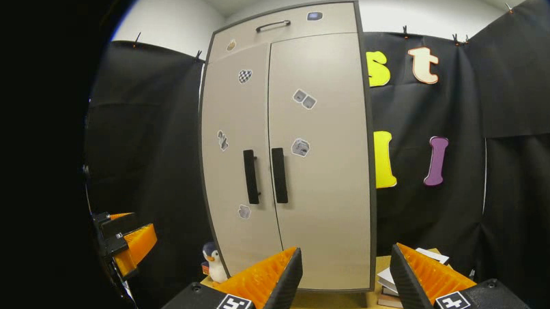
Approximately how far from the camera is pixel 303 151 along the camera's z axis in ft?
1.587

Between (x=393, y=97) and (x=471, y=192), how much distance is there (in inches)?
30.54

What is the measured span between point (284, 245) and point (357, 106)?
0.452m

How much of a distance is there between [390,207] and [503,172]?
28.38 inches

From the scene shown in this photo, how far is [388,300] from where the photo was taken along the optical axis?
441 mm

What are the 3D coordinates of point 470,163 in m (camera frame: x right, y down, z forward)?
(1.049, 0.016, 0.749)

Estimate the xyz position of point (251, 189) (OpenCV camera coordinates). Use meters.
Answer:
(-0.063, 0.098, 0.524)

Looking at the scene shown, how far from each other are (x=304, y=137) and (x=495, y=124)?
3.606 ft

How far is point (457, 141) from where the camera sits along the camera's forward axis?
2.578 ft

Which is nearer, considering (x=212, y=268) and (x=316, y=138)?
(x=316, y=138)

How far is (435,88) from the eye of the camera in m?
0.820

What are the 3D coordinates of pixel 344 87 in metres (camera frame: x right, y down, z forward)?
(0.152, -0.186, 0.451)

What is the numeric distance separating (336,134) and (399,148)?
2.089 ft

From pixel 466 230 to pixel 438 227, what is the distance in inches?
8.67

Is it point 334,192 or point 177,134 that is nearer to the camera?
point 334,192

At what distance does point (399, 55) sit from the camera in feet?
2.841

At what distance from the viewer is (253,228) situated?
0.542 m

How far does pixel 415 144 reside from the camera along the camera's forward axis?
0.867 metres

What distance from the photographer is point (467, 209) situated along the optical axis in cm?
74.7

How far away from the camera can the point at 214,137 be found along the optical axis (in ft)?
1.883
